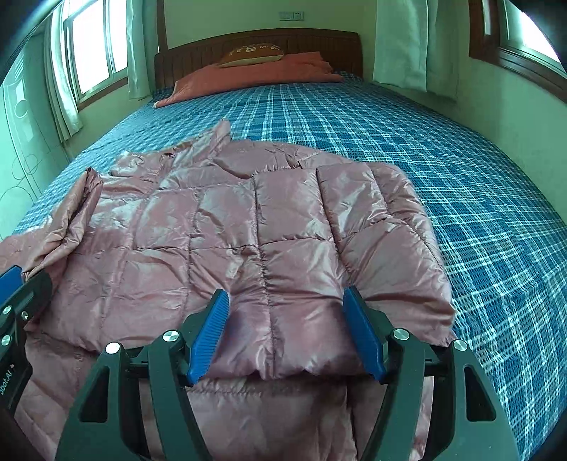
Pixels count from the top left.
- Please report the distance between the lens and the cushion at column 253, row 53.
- The depth is 82.1 cm.
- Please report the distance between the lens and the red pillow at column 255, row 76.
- The depth is 84.3 cm.
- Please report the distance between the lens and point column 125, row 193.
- The depth is 20.7 cm.
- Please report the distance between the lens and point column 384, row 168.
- The depth is 18.1 cm.
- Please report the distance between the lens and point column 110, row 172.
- The depth is 24.5 cm.
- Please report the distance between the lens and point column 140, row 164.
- The depth is 24.8 cm.
